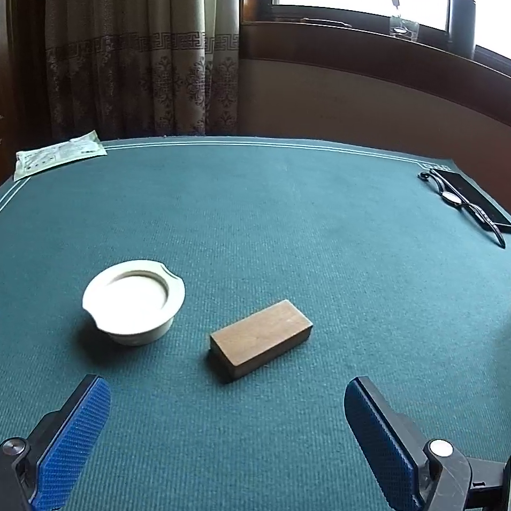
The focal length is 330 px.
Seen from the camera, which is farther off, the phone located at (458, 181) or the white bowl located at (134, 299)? The phone
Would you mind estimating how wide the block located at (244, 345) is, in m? Approx. 0.030 meters
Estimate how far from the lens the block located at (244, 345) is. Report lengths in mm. Approx. 187 millimeters
